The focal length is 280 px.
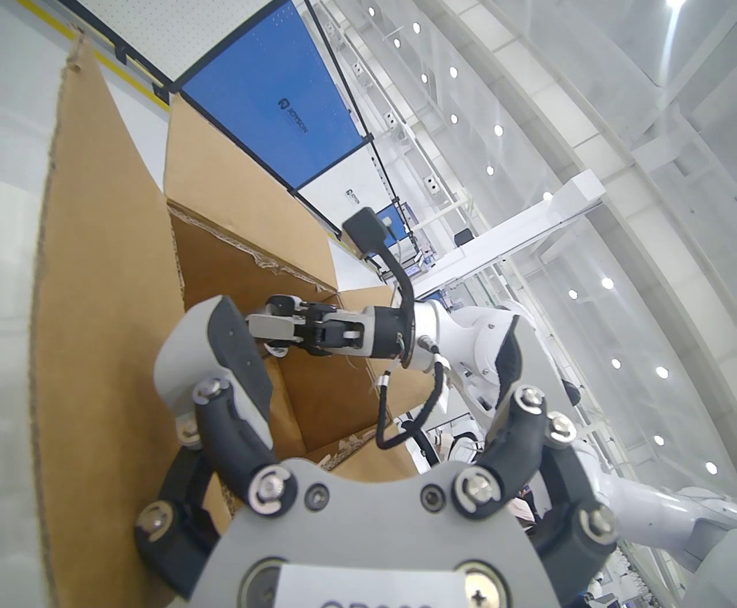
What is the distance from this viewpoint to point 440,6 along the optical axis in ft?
17.204

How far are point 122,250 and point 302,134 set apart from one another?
302.0cm

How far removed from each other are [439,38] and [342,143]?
5.002m

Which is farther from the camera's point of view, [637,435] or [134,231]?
[637,435]

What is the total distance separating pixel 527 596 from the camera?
4.4 centimetres

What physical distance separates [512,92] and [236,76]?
211.14 inches

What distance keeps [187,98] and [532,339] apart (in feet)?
9.101

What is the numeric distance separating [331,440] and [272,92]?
266.9cm

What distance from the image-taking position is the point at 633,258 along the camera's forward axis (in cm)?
442.7

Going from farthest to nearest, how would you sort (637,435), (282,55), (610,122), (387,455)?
(637,435) > (610,122) > (282,55) > (387,455)

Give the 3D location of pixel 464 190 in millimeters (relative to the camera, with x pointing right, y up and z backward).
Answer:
(2192, 2791, -6714)

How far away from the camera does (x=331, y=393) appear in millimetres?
443

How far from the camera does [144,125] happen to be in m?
1.481

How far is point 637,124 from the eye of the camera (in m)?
3.732

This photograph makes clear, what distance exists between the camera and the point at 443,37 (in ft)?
17.696

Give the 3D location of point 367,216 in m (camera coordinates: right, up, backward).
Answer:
(-0.007, 0.079, -0.246)

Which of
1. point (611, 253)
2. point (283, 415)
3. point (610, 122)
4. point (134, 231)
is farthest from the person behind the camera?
point (611, 253)

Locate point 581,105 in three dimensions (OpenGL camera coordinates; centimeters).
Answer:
(349.4, 339.1, -436.8)

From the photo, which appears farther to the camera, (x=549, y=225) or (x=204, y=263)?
(x=549, y=225)

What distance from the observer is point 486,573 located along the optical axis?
48 millimetres

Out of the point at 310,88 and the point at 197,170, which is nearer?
the point at 197,170

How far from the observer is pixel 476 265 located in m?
5.379

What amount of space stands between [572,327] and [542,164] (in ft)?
12.048
